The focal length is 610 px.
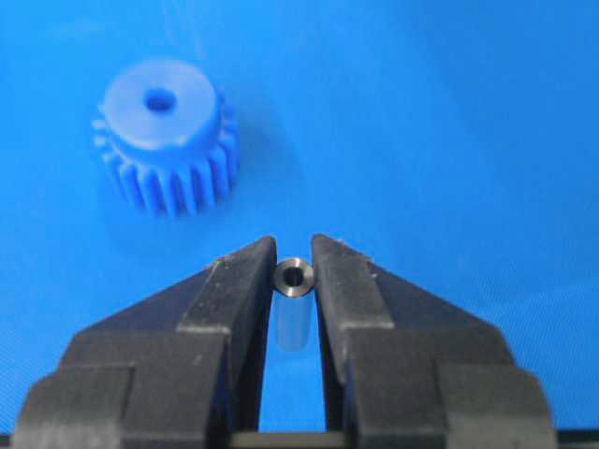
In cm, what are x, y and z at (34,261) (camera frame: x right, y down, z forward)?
(-11.5, 1.2, 26.7)

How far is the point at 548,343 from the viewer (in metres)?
0.260

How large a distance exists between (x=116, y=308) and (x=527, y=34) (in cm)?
28.0

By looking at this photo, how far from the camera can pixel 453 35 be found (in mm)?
356

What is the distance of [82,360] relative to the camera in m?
0.077

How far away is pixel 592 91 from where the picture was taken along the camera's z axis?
33.9cm

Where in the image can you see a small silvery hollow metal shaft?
[293, 278]

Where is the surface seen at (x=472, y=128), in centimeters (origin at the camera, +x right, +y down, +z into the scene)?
(9.3, -5.5, 32.0)

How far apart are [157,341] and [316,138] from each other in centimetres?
24.0

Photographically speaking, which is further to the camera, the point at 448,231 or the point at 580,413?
the point at 448,231

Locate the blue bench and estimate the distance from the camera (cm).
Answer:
(449, 113), 32.5 cm

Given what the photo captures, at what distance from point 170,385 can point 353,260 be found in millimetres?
59

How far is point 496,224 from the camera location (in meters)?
0.290

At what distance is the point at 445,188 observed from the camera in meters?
0.299

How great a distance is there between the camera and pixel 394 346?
81mm

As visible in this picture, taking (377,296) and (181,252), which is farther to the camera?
(181,252)

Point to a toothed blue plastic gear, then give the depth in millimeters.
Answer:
(164, 136), 253 millimeters

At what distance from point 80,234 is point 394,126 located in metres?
0.165

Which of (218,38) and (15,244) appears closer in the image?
(15,244)

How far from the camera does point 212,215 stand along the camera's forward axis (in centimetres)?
28.5
